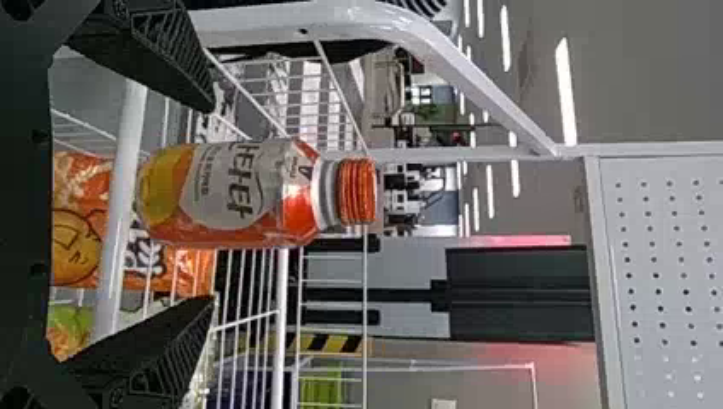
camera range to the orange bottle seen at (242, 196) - 188 mm
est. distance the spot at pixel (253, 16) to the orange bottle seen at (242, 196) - 100 mm
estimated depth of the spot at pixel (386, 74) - 7918 mm
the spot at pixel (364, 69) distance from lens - 6427 mm
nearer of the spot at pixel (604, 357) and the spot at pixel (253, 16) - The spot at pixel (253, 16)
